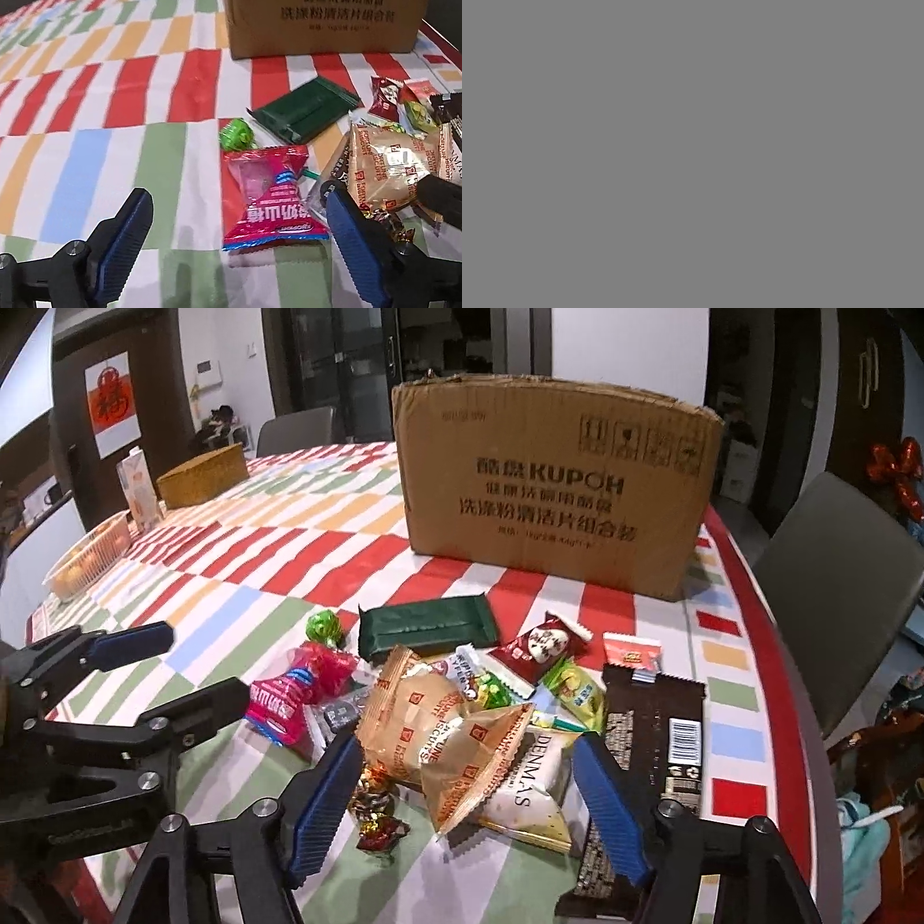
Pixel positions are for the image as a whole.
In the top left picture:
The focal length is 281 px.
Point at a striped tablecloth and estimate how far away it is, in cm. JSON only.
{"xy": [60, 127], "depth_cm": 22.9}
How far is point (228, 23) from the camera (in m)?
0.260
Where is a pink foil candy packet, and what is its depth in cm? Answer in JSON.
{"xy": [269, 201], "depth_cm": 14.3}
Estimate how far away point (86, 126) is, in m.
0.229
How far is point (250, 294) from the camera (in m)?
0.132
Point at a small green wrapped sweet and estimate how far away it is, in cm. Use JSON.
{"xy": [238, 134], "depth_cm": 18.9}
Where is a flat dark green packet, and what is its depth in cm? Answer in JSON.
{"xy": [304, 114], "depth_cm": 21.6}
